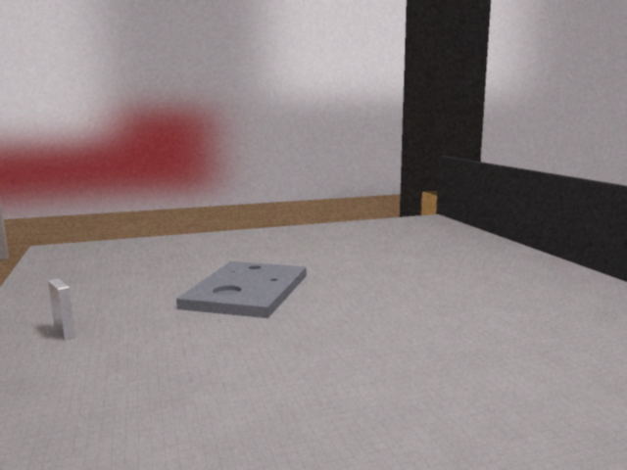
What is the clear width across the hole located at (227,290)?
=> about 48 mm
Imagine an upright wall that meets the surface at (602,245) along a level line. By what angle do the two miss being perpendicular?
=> about 90 deg
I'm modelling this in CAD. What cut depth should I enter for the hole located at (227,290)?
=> about 8 mm
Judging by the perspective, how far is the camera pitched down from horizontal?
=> about 14 deg
